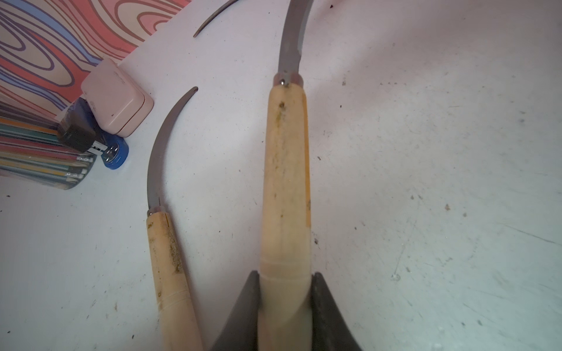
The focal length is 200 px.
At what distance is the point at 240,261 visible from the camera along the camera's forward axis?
0.548ft

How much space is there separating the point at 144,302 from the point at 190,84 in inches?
9.83

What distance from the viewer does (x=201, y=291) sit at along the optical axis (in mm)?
170

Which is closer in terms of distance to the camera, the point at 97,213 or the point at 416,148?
the point at 416,148

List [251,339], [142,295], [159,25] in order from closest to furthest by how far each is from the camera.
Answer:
[251,339] → [142,295] → [159,25]

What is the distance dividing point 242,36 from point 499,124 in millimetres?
288

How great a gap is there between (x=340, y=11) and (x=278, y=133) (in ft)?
0.71

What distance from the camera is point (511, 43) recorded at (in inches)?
5.95

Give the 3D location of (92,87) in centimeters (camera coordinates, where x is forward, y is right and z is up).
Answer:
(30.8, -29.8, 12.4)

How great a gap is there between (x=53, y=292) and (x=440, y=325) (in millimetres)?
384

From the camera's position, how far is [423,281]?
4.83 inches

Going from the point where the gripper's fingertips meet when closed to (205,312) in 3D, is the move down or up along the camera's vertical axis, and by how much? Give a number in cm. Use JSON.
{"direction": "down", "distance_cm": 5.9}

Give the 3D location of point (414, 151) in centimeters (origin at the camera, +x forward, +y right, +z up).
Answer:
(14.9, 10.0, 1.5)

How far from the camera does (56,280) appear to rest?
0.24 meters

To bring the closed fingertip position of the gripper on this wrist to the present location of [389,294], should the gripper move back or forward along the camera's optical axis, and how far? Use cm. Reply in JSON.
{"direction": "forward", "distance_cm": 3.1}

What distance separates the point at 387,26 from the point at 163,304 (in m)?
0.31

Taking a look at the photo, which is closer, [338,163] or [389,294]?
[389,294]

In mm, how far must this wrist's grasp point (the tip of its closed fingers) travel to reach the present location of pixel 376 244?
79

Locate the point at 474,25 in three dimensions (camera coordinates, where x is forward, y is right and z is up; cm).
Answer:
(16.6, 16.3, 11.7)

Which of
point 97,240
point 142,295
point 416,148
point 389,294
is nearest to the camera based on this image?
point 389,294

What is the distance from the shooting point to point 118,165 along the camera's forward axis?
0.877ft

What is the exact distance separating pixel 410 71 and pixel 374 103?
1.61 inches

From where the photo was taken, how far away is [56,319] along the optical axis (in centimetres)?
21.6

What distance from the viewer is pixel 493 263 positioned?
0.376ft

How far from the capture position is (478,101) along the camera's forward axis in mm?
146

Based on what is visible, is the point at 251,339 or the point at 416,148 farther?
the point at 416,148

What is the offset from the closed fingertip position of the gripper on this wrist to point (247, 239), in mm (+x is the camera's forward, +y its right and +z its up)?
(76, -30, -4)
